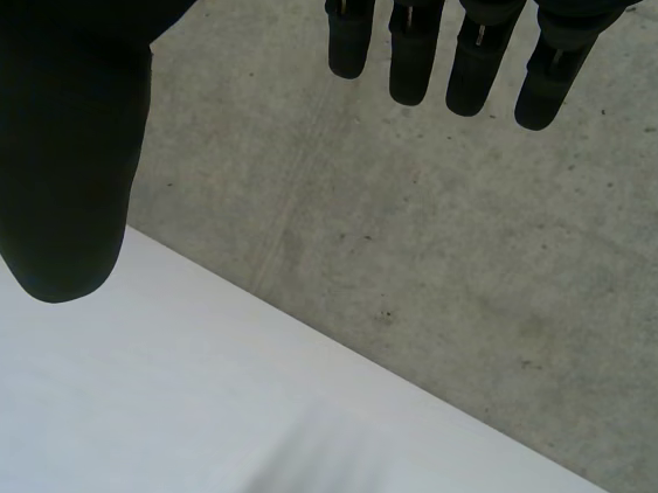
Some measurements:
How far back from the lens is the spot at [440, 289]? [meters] 0.662 meters
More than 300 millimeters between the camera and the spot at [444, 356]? yes
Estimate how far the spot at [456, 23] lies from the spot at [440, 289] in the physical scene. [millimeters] 364 millimeters
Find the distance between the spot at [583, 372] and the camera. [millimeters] 615 millimeters
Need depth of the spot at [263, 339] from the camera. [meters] 0.620 meters
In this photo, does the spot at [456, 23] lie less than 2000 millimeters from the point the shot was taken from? yes
